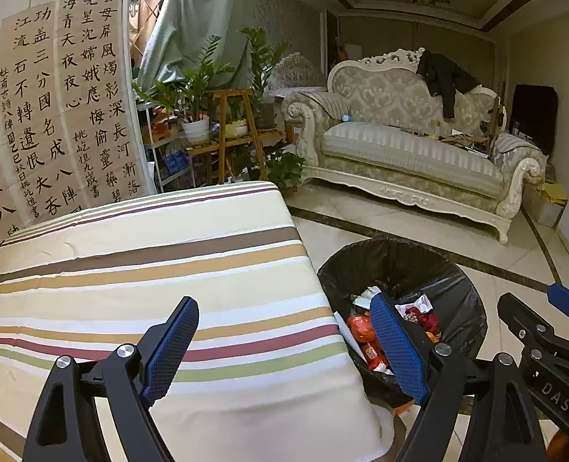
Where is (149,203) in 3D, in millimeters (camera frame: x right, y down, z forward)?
(-255, -54, 416)

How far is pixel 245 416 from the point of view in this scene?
0.142m

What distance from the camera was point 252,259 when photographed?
28.5cm

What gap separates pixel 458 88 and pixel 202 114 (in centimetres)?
196.1

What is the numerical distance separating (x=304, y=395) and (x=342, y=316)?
8.11 inches

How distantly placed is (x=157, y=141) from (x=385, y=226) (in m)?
1.439

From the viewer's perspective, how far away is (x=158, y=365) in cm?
6.6

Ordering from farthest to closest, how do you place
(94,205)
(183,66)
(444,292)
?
1. (183,66)
2. (94,205)
3. (444,292)

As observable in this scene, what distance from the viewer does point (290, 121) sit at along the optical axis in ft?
5.321

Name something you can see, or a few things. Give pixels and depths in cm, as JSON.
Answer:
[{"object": "bin", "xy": [400, 262], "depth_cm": 42.9}]

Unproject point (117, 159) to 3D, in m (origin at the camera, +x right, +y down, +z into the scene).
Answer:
(-0.743, -0.321, 0.885)

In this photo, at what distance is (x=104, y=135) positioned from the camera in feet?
2.586

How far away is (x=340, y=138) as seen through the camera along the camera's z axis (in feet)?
4.890

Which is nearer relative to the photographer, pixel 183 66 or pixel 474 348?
pixel 474 348

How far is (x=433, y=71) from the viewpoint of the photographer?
1.429m

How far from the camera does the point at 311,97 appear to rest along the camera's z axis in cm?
146.9

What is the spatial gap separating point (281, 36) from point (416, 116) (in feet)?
7.976

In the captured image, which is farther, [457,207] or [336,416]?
[457,207]
